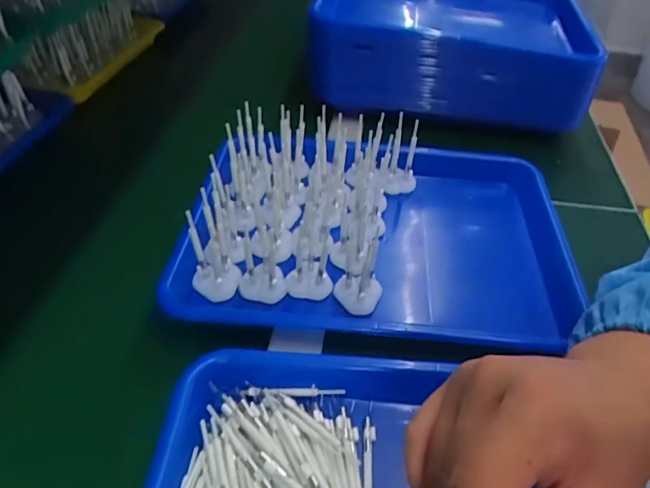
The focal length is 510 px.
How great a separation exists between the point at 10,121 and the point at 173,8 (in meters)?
0.43

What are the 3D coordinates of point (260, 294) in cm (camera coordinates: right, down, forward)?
(-5.0, 3.9, 40.6)

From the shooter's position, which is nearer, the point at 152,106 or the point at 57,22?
the point at 57,22

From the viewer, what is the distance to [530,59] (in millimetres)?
563

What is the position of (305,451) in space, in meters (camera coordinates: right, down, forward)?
(-0.012, 0.125, 0.310)

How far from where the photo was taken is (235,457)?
30.6cm

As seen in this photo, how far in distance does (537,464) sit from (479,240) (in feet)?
1.07

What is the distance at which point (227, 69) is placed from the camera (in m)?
1.04

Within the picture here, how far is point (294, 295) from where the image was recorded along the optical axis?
0.41 meters

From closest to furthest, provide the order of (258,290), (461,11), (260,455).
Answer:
(260,455) → (258,290) → (461,11)

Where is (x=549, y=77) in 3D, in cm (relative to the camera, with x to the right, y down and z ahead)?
(25.5, -18.9, 57.5)

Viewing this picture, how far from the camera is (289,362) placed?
34.7 centimetres

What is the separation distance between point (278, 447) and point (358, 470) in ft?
0.17

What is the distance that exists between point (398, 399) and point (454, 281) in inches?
5.26

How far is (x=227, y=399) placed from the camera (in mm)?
335

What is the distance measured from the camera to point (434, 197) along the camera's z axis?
533mm

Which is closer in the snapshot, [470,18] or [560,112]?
[560,112]

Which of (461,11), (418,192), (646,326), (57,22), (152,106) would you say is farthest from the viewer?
(152,106)

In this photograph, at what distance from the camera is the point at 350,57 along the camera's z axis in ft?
1.91

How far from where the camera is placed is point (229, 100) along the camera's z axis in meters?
1.03

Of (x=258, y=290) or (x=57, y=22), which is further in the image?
(x=57, y=22)

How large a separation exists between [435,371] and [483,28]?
0.62m

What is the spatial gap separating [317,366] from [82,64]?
19.89 inches
